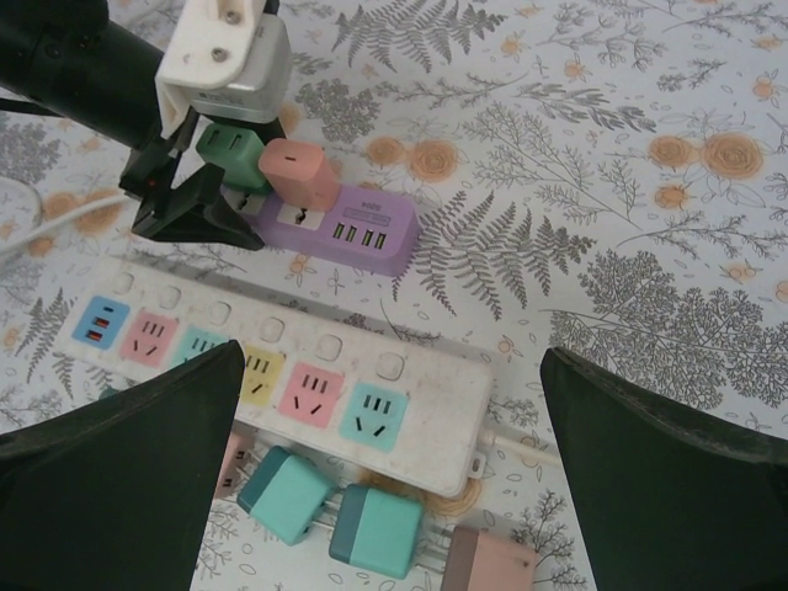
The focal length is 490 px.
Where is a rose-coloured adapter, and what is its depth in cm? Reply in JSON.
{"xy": [297, 169], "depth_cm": 31.1}
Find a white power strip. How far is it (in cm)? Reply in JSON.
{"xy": [387, 405], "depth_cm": 28.9}
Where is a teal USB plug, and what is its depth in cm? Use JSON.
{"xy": [234, 148], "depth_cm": 32.0}
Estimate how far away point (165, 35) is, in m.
0.492
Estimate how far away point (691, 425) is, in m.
0.084
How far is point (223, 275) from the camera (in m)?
0.375
